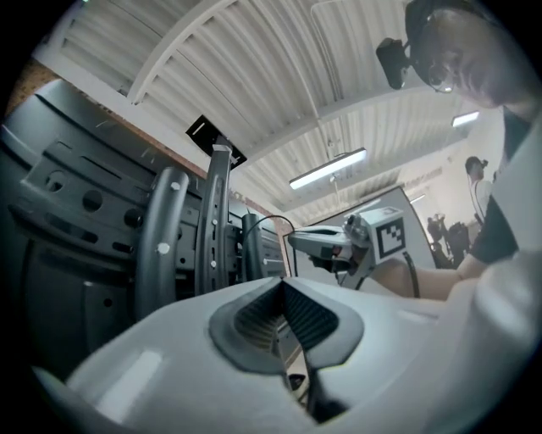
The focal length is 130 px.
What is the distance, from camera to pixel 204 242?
216 millimetres

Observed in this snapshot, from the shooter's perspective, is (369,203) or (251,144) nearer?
(369,203)

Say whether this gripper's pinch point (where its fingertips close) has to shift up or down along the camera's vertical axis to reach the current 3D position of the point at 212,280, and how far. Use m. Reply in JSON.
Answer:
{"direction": "down", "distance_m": 0.065}

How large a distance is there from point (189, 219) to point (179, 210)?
0.059 metres

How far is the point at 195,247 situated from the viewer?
20.3cm

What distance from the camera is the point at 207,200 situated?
0.855 ft

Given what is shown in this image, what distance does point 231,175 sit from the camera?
1.715 metres

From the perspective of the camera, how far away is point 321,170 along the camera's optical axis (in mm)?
1584

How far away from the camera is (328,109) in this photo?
3.675ft

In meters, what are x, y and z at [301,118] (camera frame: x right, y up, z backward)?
(0.313, 1.148, -1.291)

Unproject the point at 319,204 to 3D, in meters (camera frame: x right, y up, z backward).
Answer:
(1.182, 0.262, -3.239)

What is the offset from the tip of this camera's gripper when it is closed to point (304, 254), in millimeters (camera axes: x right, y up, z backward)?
(264, -313, -1009)

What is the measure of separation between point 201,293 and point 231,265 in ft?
0.307

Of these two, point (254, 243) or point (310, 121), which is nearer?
point (254, 243)

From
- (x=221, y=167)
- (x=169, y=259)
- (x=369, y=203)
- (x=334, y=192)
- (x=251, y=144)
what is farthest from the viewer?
(x=334, y=192)

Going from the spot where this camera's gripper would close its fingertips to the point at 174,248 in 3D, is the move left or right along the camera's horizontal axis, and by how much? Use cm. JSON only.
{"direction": "left", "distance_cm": 13.5}

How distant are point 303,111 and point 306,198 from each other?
183.0 centimetres

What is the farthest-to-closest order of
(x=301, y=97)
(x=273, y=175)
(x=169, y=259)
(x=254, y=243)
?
1. (x=273, y=175)
2. (x=301, y=97)
3. (x=254, y=243)
4. (x=169, y=259)

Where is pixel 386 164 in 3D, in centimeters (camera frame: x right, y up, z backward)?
(228.8, 103.8, -201.2)

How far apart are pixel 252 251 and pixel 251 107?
4.939 feet

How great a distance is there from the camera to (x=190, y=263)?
183 millimetres

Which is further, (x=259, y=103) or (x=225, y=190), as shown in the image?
(x=259, y=103)

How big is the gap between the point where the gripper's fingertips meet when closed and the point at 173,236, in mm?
142

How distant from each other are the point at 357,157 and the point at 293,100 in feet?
3.410

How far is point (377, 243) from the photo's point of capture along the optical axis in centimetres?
15.0

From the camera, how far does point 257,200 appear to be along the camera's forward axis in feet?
6.891

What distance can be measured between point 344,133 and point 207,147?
6.088 feet
